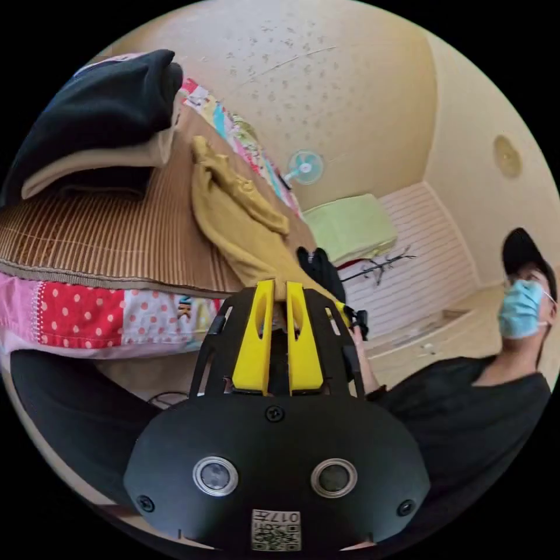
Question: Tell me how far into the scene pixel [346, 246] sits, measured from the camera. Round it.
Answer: 92 inches.

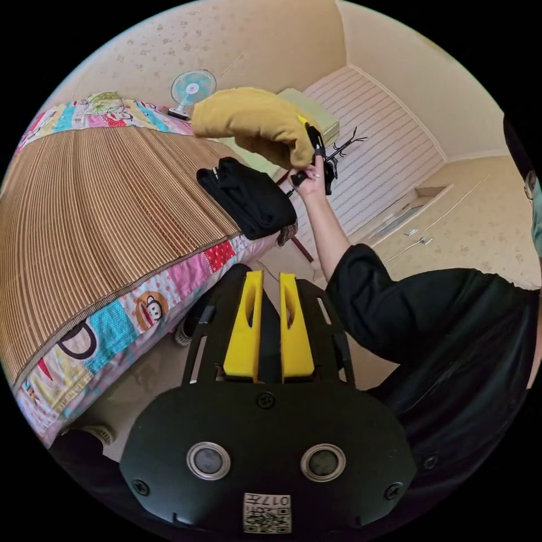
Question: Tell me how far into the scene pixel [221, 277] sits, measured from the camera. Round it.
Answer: 17 inches.

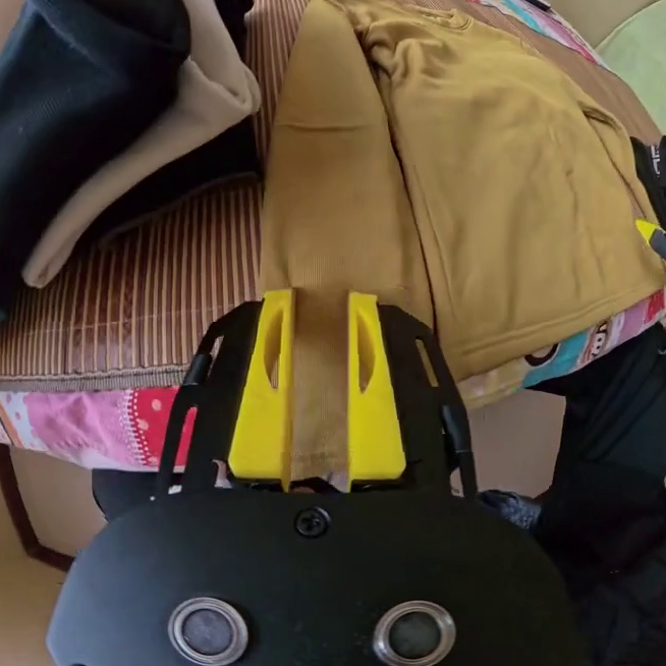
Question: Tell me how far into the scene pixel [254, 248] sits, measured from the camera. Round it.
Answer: 8 inches.

